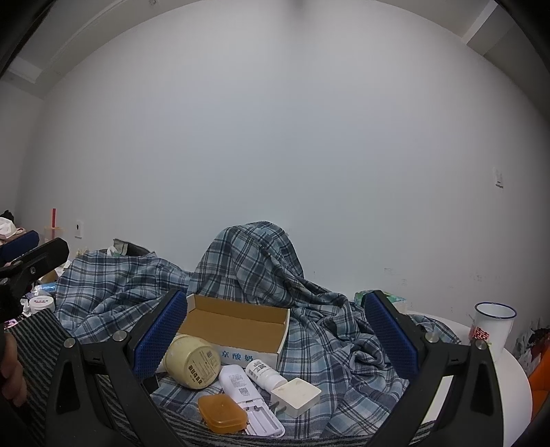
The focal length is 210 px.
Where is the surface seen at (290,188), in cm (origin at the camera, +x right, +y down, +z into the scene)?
(5.1, -12.8, 65.5)

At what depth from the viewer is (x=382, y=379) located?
0.739ft

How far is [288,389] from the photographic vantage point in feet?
0.697

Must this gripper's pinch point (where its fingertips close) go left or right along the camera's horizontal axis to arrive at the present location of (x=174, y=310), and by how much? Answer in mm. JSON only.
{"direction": "left", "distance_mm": 51}

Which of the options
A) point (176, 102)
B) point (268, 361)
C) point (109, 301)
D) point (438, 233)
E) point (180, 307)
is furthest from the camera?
point (176, 102)

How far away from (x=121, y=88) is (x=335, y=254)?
129.4 cm

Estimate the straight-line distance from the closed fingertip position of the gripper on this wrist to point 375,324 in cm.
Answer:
6.4

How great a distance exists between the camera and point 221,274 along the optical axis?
0.510 m

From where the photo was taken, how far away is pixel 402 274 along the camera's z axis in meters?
0.629

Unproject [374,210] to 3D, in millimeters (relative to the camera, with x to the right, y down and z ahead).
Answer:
(328, -64, 634)

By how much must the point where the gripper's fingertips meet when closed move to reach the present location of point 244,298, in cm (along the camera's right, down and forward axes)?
(-7.5, 13.5, 38.0)

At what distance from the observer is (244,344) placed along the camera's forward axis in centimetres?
34.9

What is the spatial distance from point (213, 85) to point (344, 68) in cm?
51.9

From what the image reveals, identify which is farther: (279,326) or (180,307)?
(279,326)

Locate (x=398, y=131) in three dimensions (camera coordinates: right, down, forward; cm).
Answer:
(45.6, -36.1, 61.4)

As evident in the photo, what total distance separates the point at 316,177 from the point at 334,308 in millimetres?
401

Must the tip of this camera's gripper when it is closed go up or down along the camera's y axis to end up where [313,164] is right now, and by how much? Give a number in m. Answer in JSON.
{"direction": "up", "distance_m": 0.245}

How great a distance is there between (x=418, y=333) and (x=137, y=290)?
555 mm

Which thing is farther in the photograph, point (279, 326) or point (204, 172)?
point (204, 172)

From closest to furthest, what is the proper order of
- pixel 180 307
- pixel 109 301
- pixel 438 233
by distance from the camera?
pixel 180 307, pixel 109 301, pixel 438 233

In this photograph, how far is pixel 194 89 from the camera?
668mm

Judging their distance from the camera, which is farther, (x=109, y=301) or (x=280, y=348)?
(x=109, y=301)

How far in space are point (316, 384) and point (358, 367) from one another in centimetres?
7.7

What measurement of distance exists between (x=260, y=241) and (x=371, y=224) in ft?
1.226

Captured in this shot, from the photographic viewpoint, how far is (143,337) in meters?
0.064

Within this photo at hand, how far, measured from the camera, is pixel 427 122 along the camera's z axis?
0.597m

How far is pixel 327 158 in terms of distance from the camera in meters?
0.642
